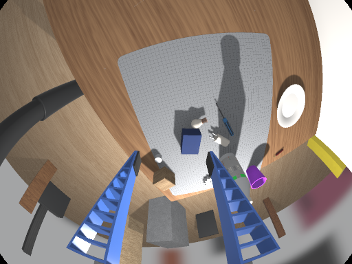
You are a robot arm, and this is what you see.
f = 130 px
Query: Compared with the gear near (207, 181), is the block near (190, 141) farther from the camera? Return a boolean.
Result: False
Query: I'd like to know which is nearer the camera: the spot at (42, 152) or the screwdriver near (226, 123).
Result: The screwdriver near (226, 123).
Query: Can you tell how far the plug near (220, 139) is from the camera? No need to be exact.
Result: 36 centimetres.
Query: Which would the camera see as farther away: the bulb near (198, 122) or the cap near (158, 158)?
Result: The cap.
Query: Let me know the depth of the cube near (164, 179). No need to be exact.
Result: 38 centimetres.
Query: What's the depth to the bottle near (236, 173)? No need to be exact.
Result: 33 centimetres.
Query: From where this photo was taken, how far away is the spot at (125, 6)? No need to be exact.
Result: 19 centimetres.
